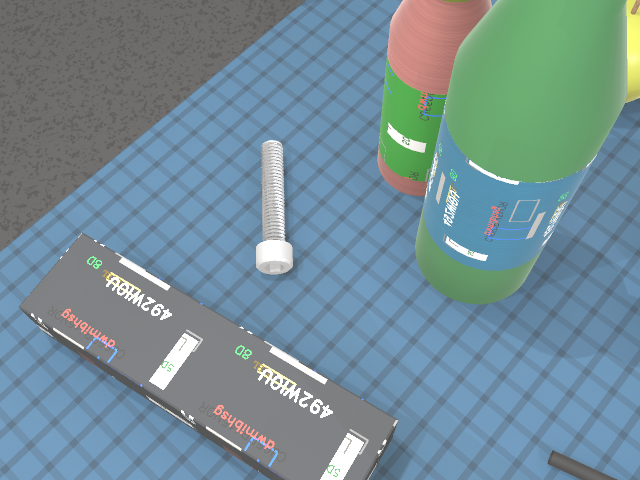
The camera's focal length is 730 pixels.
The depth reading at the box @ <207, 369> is 31 centimetres.
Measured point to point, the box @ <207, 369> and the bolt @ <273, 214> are 9 centimetres apart.
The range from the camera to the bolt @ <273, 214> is 37 centimetres.
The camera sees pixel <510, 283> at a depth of 35 centimetres.
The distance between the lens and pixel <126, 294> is 33 centimetres.
